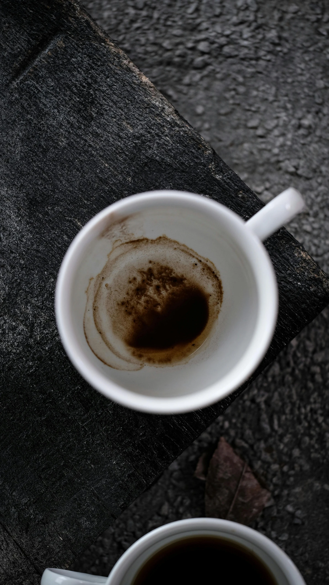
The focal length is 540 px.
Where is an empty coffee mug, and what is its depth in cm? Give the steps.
Location: (192, 260)
Endpoints: (78, 370), (299, 195)
Apparent size = sqrt((299 - 78)**2 + (370 - 195)**2) = 282 px
True size ~ 11.0 cm
Distance = focal length * true size / apparent size = 540 * 11.0 / 282 = 21.1 cm
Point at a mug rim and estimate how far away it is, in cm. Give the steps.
Location: (258, 333)
Endpoints: (62, 340), (274, 273)
Apparent size = sqrt((274 - 62)**2 + (340 - 273)**2) = 222 px
True size ~ 7.8 cm
Distance = focal length * true size / apparent size = 540 * 7.8 / 222 = 19.0 cm
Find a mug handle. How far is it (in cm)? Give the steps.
Location: (276, 213)
Endpoints: (253, 231), (300, 194)
Apparent size = sqrt((300 - 253)**2 + (231 - 194)**2) = 60 px
True size ~ 2.1 cm
Distance = focal length * true size / apparent size = 540 * 2.1 / 60 = 18.9 cm
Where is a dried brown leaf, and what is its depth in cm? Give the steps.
Location: (232, 488)
Endpoints: (218, 442), (247, 523)
Apparent size = sqrt((247 - 218)**2 + (523 - 442)**2) = 86 px
True size ~ 5.6 cm
Distance = focal length * true size / apparent size = 540 * 5.6 / 86 = 35.2 cm
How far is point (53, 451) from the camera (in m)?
0.23
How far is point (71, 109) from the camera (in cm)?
23.4
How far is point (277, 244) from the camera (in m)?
0.23
